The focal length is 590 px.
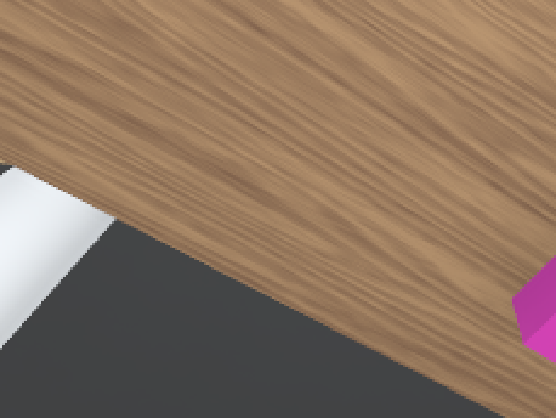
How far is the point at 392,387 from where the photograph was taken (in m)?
1.247

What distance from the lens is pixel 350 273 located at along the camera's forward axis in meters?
0.224

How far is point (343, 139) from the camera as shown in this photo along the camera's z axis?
0.653ft

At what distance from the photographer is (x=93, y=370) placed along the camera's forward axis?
1.369 meters

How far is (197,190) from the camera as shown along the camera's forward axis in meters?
0.219
